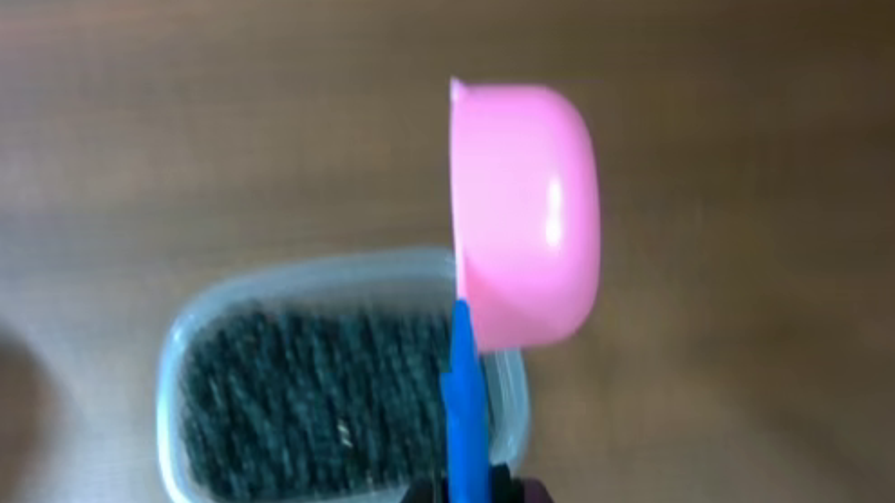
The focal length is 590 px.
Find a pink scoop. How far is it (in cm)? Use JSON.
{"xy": [527, 214], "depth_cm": 12.7}
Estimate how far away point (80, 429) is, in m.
0.32
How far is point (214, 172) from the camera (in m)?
0.38
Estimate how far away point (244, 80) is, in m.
0.41
